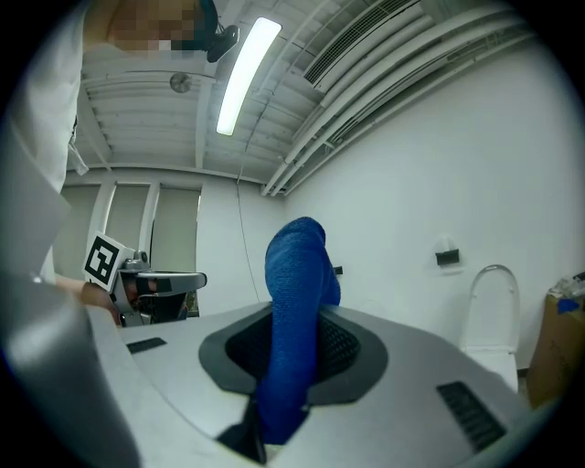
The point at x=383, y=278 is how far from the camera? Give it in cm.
112.0 cm.
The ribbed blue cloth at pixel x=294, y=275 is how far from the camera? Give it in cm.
9.3 cm.
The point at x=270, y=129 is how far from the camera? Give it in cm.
154.1 cm.
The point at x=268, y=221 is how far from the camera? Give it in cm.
246.0 cm.
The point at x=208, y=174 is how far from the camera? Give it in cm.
205.1 cm.
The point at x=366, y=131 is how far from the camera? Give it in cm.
122.9 cm.
